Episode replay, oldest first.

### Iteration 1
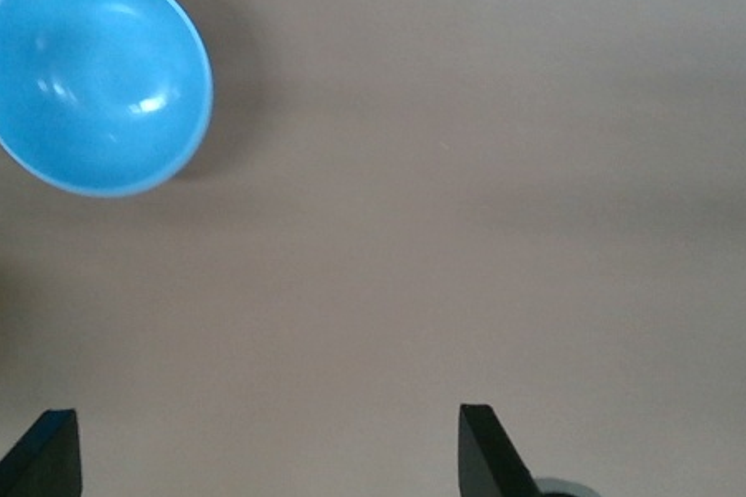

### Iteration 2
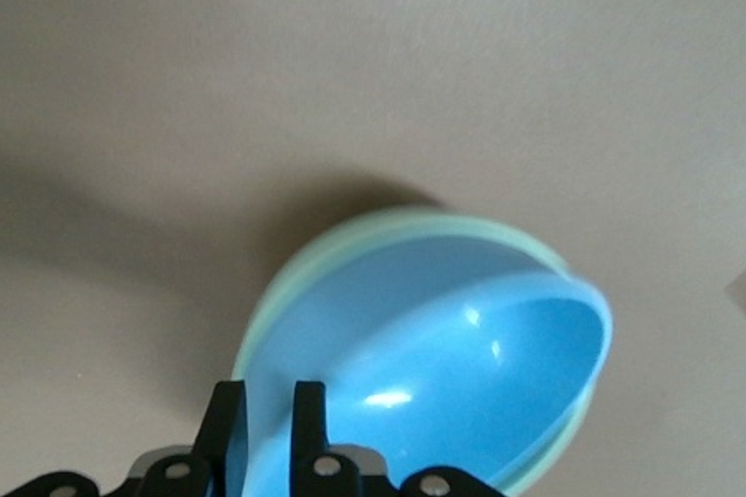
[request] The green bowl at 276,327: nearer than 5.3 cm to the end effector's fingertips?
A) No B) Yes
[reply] B)
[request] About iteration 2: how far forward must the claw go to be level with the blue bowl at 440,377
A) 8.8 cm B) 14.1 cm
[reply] A)
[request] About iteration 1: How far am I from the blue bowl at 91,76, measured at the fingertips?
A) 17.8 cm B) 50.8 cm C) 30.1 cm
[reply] C)
